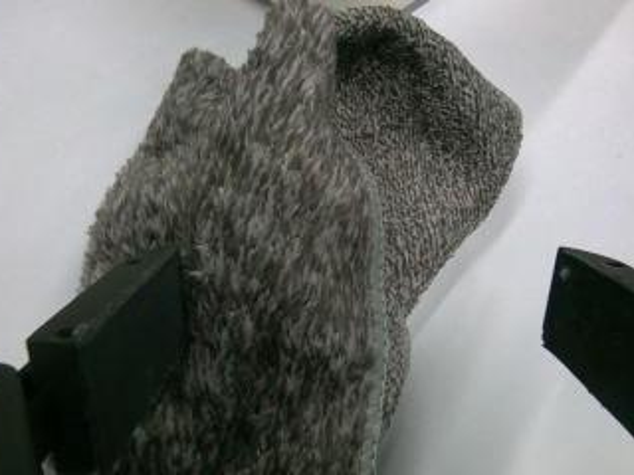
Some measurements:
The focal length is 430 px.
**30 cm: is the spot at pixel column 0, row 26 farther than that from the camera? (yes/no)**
no

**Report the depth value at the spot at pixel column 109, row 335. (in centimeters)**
6.4

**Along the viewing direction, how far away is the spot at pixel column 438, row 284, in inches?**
6.2

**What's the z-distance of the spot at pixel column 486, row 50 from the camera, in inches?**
9.3

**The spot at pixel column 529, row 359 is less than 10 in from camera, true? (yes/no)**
yes

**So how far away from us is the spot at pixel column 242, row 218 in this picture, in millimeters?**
95

